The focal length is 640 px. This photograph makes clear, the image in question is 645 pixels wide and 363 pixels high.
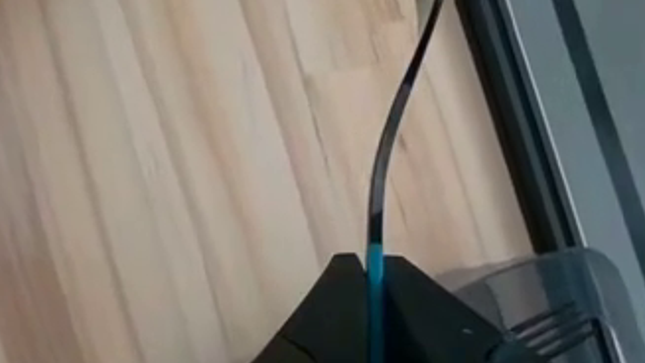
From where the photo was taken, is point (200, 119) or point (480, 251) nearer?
point (200, 119)

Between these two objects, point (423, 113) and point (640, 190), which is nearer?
point (423, 113)

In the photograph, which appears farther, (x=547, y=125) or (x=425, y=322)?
(x=547, y=125)

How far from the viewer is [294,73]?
327mm

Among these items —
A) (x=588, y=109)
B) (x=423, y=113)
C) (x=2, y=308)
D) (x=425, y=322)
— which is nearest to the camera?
(x=425, y=322)

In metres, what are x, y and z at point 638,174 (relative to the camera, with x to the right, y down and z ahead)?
(0.779, -0.017, 1.576)

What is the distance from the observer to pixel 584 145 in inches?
59.89

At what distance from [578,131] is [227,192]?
138.6 centimetres

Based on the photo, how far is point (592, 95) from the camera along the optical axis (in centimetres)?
155.4

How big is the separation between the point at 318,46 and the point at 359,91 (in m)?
0.032

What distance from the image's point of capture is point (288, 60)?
1.073 feet

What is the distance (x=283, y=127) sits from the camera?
32.1 cm

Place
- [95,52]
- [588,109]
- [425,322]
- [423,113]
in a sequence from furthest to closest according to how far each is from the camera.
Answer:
[588,109], [423,113], [95,52], [425,322]

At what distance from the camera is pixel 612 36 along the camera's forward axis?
63.45 inches

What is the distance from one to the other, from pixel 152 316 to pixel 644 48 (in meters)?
1.694

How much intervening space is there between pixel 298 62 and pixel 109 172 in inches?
4.35

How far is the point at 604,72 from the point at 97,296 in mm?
1565

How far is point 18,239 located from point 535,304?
23.2 cm

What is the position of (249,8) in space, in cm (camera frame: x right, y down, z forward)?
(-3.7, -8.8, 32.2)

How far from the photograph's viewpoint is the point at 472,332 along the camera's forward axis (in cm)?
7.7

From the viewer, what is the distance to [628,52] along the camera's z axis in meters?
1.626

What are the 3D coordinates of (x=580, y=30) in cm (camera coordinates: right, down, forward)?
(63.9, -37.3, 157.1)

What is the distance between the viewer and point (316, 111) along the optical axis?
1.080ft
